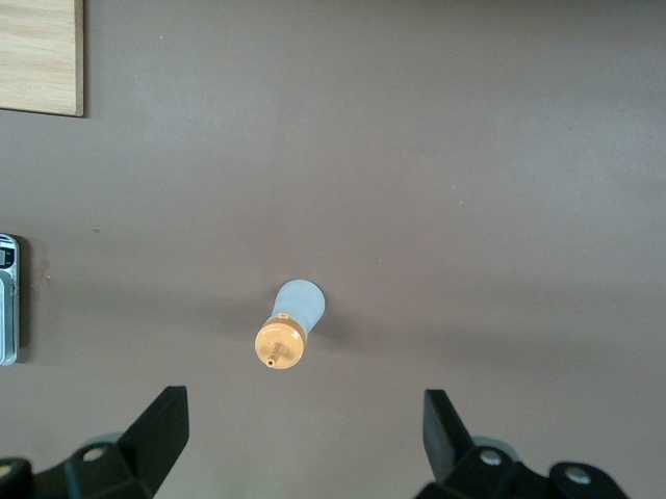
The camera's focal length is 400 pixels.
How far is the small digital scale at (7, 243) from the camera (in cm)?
60.9
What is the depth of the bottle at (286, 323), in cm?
46.7
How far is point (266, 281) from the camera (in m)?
0.58
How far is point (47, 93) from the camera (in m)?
0.54
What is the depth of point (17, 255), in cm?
58.1
